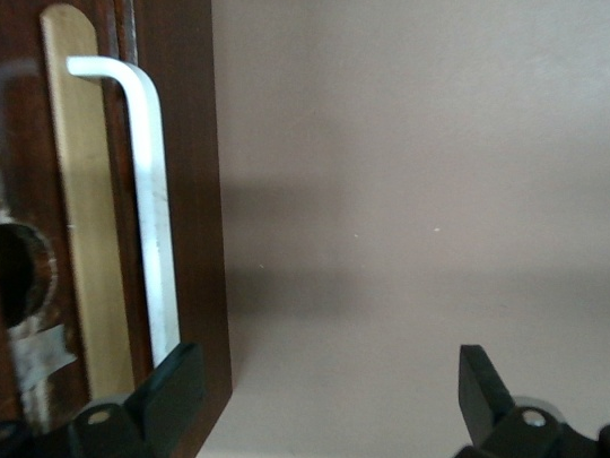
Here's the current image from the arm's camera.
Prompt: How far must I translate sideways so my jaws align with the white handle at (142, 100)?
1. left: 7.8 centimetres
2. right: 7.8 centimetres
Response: 1.

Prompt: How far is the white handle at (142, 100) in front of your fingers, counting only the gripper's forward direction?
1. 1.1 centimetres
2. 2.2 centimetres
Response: 2.

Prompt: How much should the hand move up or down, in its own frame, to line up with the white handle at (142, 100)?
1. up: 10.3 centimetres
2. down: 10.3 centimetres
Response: 1.

